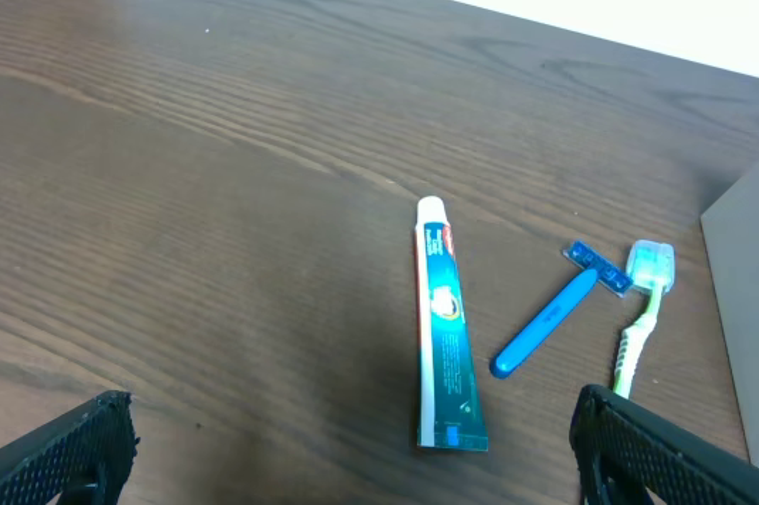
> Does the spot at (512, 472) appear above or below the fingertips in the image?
below
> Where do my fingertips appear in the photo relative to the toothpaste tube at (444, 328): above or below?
below
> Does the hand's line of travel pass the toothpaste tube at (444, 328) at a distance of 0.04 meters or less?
no
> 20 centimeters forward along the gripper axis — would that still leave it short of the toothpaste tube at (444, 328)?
no
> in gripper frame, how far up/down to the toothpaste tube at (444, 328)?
0.065 meters down
